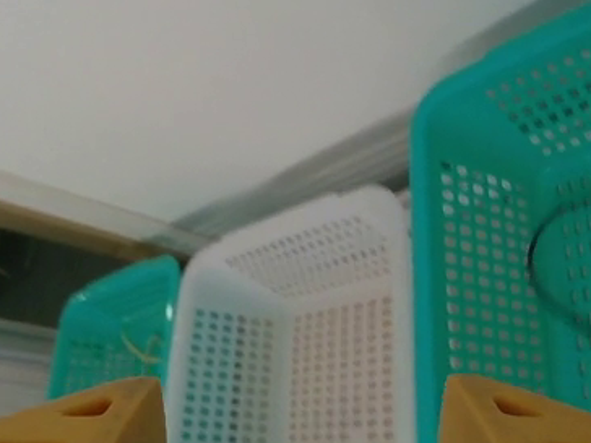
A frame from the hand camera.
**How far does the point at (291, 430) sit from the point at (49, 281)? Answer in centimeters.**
270 cm

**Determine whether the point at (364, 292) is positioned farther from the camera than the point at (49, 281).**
no

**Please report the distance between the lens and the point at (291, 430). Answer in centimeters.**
58 cm

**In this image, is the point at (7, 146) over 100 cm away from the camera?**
no

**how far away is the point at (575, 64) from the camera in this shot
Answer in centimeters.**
38 cm

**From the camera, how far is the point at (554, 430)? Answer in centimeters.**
8 cm

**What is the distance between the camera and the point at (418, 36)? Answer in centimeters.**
44 cm

